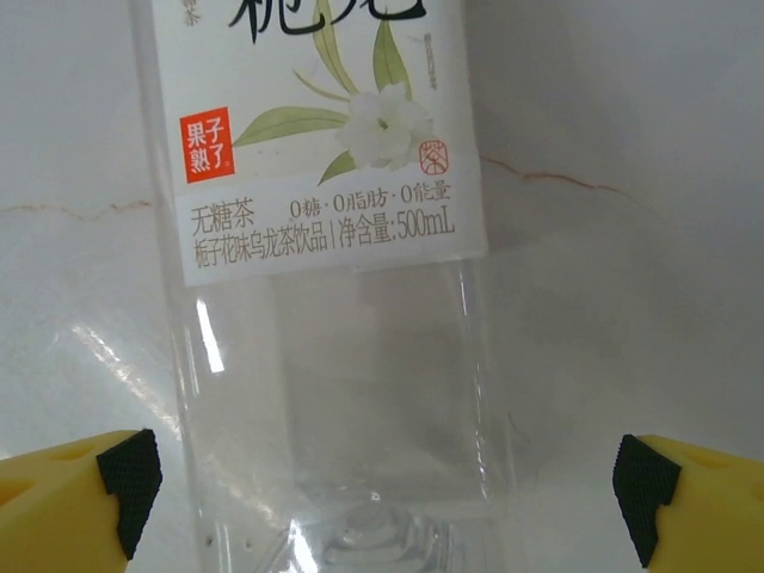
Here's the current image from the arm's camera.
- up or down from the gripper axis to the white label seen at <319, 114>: up
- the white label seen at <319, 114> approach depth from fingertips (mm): 20
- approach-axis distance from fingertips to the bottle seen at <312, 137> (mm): 18
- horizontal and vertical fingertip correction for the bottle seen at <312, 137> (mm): 14 to the left; 58 up
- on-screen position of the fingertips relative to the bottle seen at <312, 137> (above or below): below
